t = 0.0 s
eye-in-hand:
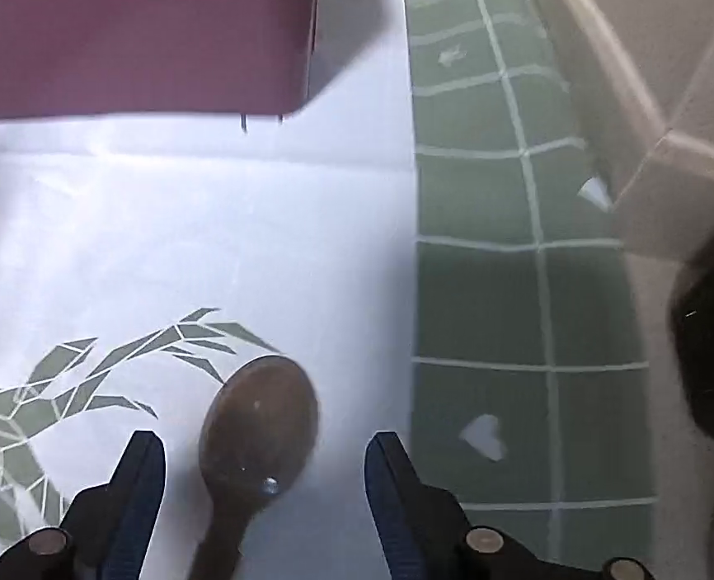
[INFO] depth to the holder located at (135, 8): 16.5cm
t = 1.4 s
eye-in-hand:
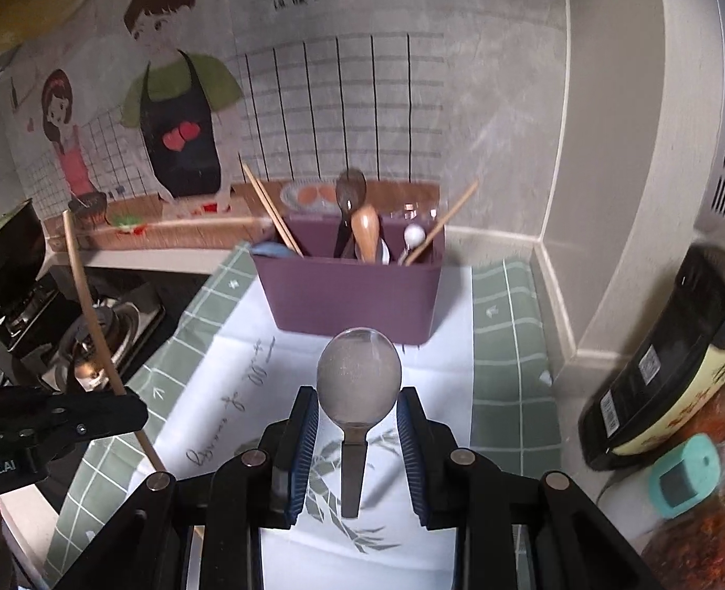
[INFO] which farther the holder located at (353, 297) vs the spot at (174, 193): The spot at (174, 193)
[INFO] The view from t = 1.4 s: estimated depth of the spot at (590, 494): 19.3cm
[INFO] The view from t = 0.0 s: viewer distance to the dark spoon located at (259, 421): 14.3cm
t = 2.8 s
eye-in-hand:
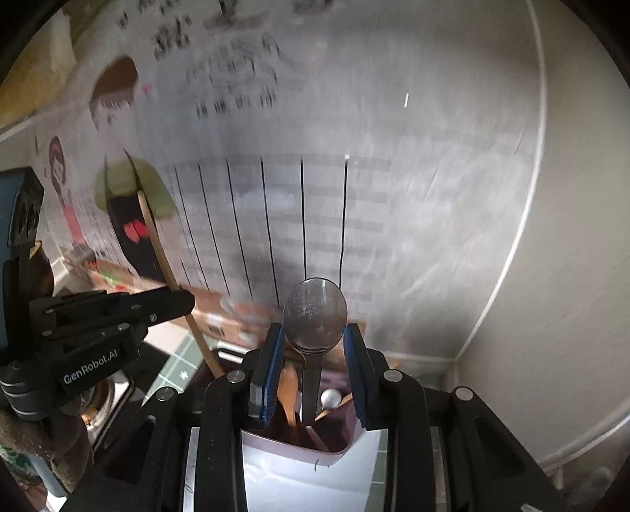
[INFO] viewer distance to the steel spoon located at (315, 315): 13.9cm
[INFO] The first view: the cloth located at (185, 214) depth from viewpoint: 18.5cm
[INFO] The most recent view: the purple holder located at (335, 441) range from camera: 19.3cm
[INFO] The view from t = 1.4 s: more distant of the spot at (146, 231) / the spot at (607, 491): The spot at (146, 231)
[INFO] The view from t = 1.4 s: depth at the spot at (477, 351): 32.7cm
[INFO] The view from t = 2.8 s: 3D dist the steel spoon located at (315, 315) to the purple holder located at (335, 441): 15.4cm
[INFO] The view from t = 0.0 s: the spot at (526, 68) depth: 22.6cm
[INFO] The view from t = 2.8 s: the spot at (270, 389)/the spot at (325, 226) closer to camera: The spot at (270, 389)
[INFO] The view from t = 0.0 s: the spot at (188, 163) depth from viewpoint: 19.9cm
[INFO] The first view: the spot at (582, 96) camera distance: 21.4cm
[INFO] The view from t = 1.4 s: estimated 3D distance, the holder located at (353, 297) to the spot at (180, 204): 40.3cm
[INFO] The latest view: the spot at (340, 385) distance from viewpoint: 24.0cm
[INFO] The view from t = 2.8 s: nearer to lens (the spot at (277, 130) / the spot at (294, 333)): The spot at (294, 333)
